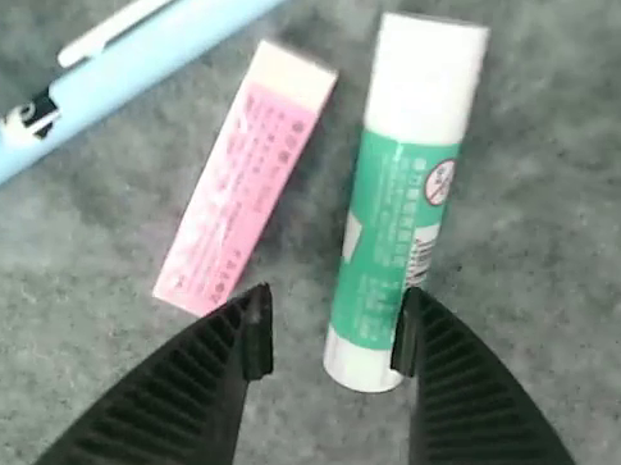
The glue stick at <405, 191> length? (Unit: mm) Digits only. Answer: 84
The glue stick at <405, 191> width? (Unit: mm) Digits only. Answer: 20
